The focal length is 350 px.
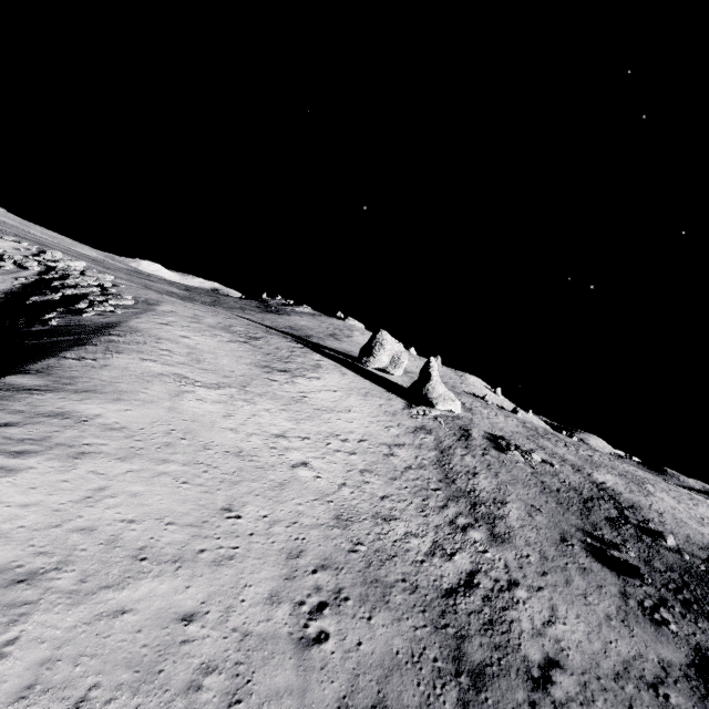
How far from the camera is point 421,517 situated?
75.1 feet

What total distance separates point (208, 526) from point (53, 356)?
50.5 ft

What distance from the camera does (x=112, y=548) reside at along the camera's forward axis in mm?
11031

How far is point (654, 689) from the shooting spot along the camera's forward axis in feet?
49.8

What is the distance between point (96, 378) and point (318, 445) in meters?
14.4

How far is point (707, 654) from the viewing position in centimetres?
1827

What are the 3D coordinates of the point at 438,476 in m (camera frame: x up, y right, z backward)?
(-10.03, 6.85, -29.05)

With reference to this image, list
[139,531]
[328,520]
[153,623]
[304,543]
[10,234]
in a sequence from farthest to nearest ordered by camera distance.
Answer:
[10,234], [328,520], [304,543], [139,531], [153,623]

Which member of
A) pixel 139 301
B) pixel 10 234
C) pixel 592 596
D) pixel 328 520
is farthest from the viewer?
pixel 10 234

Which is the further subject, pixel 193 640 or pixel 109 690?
pixel 193 640

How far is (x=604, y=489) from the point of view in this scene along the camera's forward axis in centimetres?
3647

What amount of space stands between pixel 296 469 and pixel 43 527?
1286 centimetres

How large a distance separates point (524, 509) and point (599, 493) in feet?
41.1

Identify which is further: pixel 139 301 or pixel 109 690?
pixel 139 301

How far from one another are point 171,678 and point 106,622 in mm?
2195

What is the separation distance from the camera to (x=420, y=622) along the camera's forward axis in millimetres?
14430

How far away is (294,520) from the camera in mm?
17359

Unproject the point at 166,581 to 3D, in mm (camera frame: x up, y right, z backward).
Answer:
(-7000, -5802, -10953)

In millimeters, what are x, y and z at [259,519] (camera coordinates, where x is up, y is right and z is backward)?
(-7505, -4321, -16172)

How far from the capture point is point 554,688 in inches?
536

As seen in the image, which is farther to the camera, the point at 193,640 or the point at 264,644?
the point at 264,644

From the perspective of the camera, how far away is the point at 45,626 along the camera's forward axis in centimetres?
827

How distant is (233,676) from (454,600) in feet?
36.5
